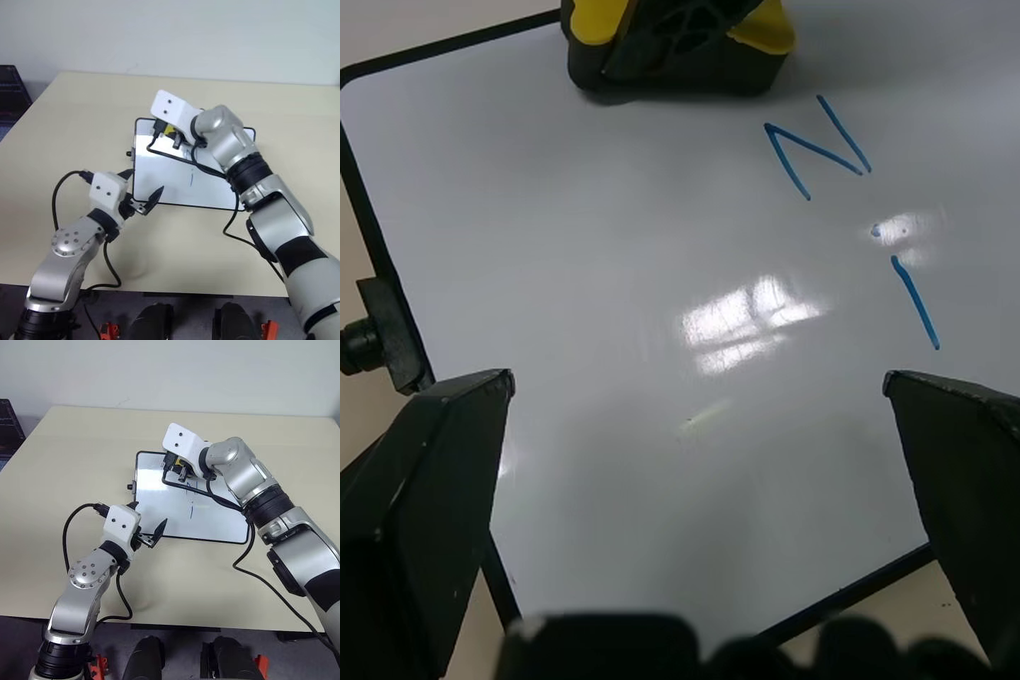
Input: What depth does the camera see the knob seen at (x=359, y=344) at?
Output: 14.6 cm
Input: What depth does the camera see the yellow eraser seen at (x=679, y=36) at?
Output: 15.5 cm
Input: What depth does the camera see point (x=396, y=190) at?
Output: 16.2 cm
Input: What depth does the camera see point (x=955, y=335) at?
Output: 17.2 cm
